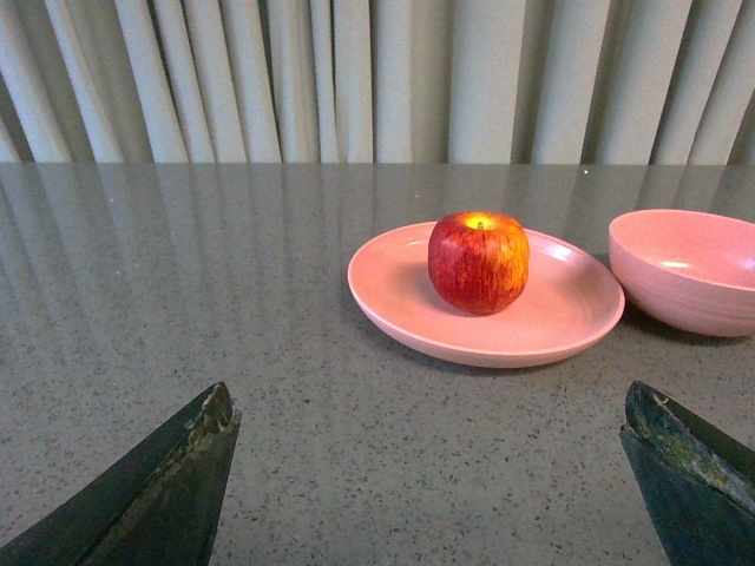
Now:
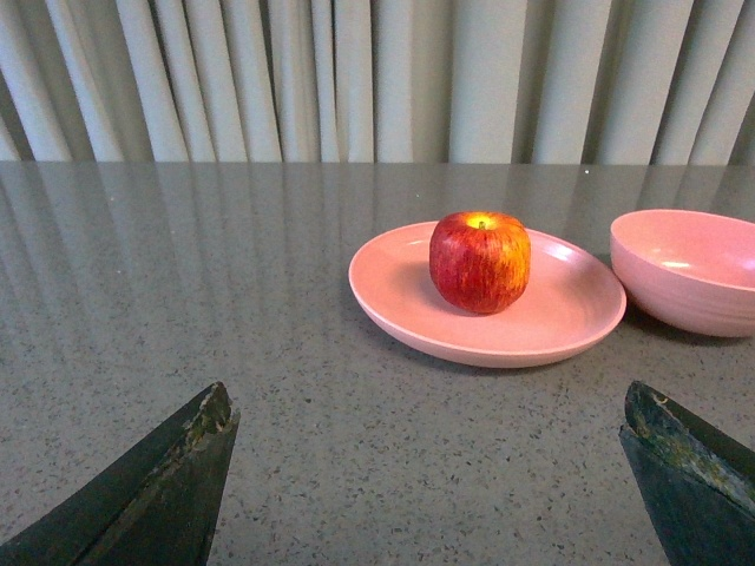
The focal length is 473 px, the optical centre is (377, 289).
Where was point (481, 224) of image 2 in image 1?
[480, 225]
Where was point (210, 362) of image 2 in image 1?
[209, 363]
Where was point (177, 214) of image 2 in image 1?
[177, 215]
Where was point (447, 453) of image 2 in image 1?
[446, 453]
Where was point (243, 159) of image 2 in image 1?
[242, 160]
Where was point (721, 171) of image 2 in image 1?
[720, 171]
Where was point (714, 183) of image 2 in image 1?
[713, 183]
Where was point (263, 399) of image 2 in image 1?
[262, 399]
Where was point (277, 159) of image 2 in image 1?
[277, 160]
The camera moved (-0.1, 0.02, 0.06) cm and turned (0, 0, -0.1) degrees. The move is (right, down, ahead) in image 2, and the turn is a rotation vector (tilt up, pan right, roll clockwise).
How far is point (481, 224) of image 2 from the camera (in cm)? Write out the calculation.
Match in image 1: (480, 225)
Lens distortion: small
Without the rotation = (480, 225) rotated by (0, 0, 0.1) degrees = (480, 225)
Disparity in x = 480 − 481 = -1 px, too small to triangulate
Depth ≈ 31.7 cm
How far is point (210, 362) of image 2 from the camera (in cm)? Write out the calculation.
Match in image 1: (209, 363)
Lens distortion: small
Without the rotation = (209, 363) rotated by (0, 0, 0.1) degrees = (209, 363)
Disparity in x = 209 − 210 = -1 px, too small to triangulate
Depth ≈ 29.2 cm
